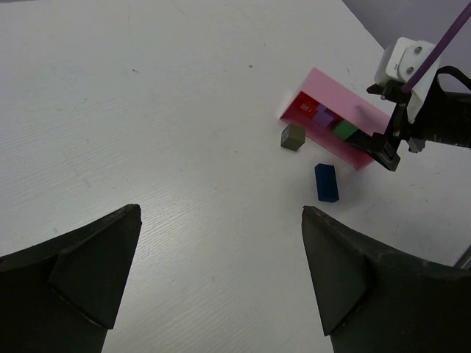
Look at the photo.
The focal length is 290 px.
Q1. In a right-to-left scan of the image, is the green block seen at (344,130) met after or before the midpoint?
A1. Before.

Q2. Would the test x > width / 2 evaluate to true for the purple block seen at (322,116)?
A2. Yes.

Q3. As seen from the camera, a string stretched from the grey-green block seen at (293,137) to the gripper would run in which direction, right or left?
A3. Left.

